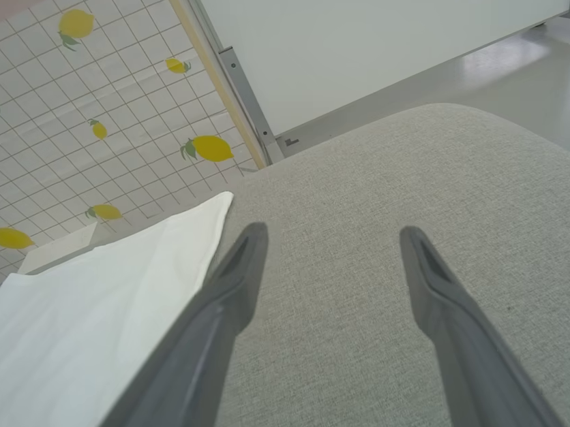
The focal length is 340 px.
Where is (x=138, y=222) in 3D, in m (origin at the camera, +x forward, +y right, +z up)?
(0.937, -0.384, -0.023)

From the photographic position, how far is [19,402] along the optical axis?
271mm

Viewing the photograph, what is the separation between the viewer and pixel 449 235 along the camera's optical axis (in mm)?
242

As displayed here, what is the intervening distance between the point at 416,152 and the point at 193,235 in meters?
0.242

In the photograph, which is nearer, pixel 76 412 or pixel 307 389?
pixel 307 389

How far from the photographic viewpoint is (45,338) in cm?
31.5

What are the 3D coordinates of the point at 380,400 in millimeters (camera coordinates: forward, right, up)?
(182, 53, -103)

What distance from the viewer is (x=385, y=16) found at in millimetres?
874

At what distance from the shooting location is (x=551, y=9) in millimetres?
922

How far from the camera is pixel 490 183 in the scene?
0.269m

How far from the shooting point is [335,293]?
0.238m

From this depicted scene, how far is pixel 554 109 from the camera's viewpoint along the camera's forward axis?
2.506ft

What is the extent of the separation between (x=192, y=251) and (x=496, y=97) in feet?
3.154

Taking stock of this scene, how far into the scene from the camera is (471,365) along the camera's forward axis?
63 mm

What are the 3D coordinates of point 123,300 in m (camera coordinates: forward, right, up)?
(0.315, -0.142, -0.077)

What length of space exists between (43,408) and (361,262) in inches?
9.99

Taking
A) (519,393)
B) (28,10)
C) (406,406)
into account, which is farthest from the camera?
(28,10)

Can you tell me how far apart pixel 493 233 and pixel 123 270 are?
1.104ft

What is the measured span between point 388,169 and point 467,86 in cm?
89.5

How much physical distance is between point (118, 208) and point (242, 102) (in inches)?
16.69

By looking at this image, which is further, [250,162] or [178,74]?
[250,162]

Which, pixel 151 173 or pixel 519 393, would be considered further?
pixel 151 173

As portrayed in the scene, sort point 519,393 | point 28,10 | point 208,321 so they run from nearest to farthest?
point 519,393
point 208,321
point 28,10
